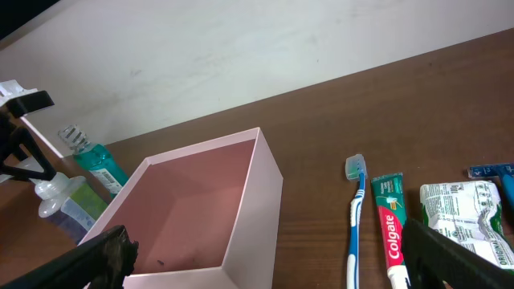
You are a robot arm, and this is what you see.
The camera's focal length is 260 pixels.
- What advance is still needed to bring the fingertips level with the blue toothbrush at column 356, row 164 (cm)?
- Around 21.6 centimetres to go.
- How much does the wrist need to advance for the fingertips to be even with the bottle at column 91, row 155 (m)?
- Approximately 0.299 metres.
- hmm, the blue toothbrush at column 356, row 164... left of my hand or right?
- Right for the blue toothbrush at column 356, row 164.
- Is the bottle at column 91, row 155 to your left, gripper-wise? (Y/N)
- Y
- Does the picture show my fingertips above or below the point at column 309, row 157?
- The fingertips appear below the point at column 309, row 157 in the picture.
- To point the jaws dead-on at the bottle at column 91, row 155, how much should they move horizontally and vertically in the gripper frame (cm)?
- The sideways and vertical offset from the gripper's axis to the bottle at column 91, row 155 is 26.5 centimetres left and 12.0 centimetres down.
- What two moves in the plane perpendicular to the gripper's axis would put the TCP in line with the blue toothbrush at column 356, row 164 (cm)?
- Move the gripper 12.6 centimetres right and 8.9 centimetres down.
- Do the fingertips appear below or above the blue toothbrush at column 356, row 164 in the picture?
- In the picture, the fingertips are below the blue toothbrush at column 356, row 164.
